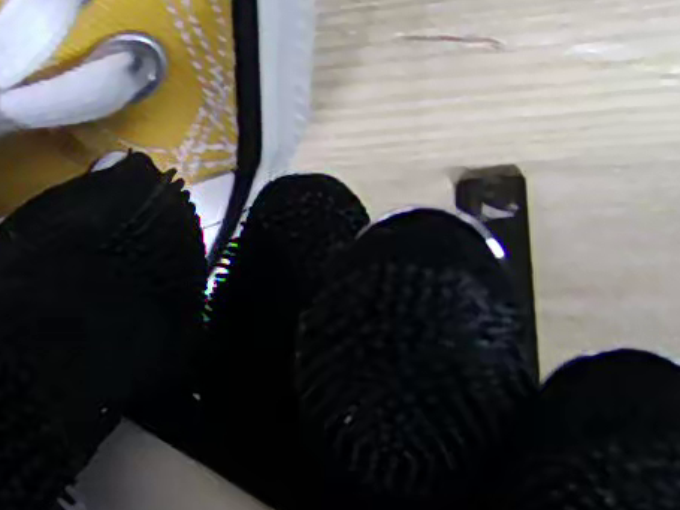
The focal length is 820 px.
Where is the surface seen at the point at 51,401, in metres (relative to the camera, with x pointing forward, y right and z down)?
(0.068, -0.025, 0.013)

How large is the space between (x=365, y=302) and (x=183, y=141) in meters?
0.047

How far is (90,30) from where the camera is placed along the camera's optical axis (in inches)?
3.84

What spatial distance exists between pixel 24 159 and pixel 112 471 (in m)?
0.052

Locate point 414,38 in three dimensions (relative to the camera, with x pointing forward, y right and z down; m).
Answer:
(0.161, 0.013, -0.040)

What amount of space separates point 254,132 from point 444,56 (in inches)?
2.25

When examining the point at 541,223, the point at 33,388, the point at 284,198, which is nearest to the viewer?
the point at 33,388

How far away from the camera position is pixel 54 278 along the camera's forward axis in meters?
0.073

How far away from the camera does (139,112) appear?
0.364 ft

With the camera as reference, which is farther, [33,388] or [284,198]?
[284,198]

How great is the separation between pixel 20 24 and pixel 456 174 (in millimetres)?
121

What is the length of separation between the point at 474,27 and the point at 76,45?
8.4 cm

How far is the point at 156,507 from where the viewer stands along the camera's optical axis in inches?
3.24

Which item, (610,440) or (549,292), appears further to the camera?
(549,292)

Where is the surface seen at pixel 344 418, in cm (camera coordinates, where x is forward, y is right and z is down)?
(8.5, 0.0, 1.7)

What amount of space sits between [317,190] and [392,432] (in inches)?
1.71

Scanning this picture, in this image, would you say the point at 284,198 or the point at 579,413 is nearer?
the point at 579,413

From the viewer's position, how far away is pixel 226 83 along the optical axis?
0.370ft

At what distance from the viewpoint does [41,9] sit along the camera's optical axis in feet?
0.303

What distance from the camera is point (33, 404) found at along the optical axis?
0.066m

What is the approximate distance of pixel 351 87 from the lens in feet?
0.568

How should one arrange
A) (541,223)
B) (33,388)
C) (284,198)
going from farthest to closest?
(541,223) > (284,198) > (33,388)

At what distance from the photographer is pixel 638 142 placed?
186 mm
